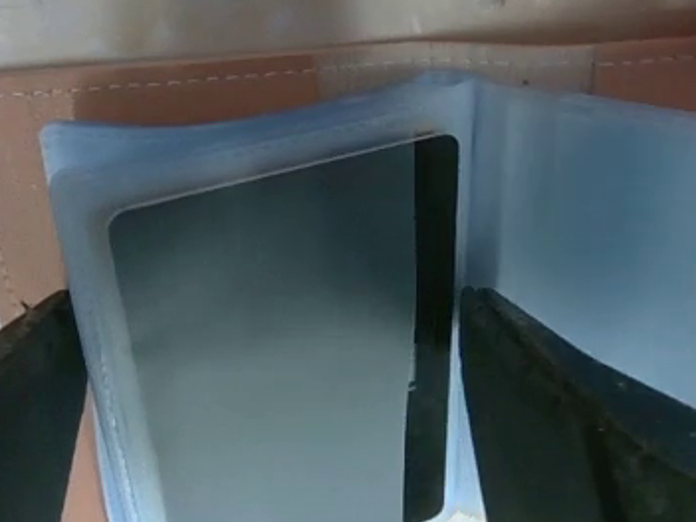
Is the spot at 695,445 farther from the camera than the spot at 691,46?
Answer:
No
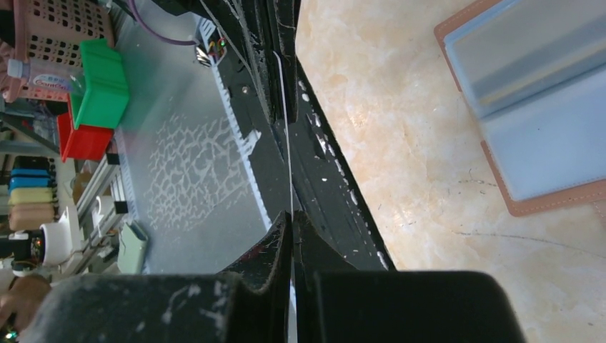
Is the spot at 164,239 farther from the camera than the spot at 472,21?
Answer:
Yes
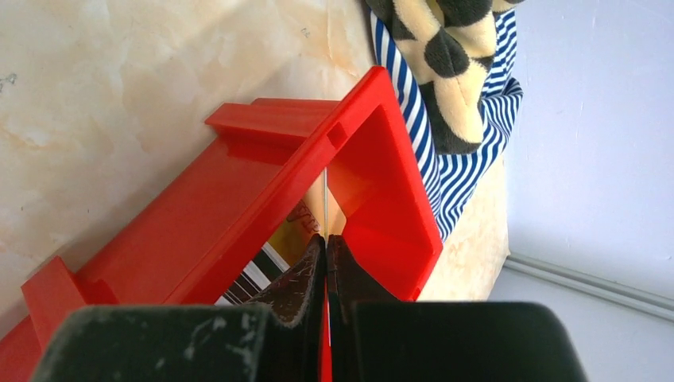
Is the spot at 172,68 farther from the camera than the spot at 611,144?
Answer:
No
